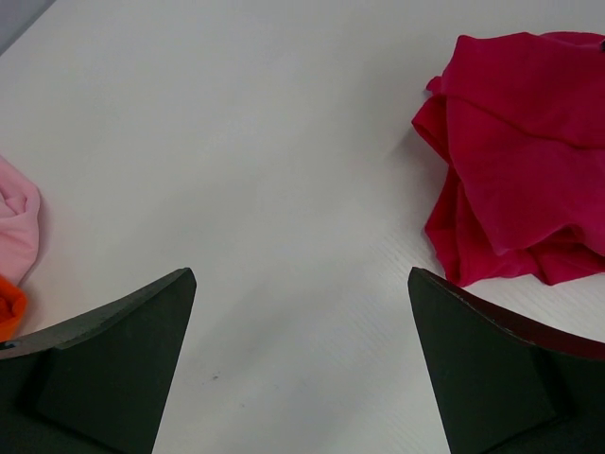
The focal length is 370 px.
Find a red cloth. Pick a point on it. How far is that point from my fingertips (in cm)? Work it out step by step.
Where the fingertips would meet: at (300, 275), depth ≈ 14.9 cm
Red cloth: at (513, 113), depth ≈ 24.7 cm
Ahead = object depth - fingertip depth = 24.7 - 14.9 = 9.8 cm
Right of the fingertips ≈ 14.2 cm
Down from the fingertips ≈ -9.7 cm
Total distance = √(ahead² + right² + down²) = √(9.8² + 14.2² + (-9.7)²) = 19.8 cm
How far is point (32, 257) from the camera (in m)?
0.355
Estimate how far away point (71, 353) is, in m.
0.073
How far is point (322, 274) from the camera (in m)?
0.318
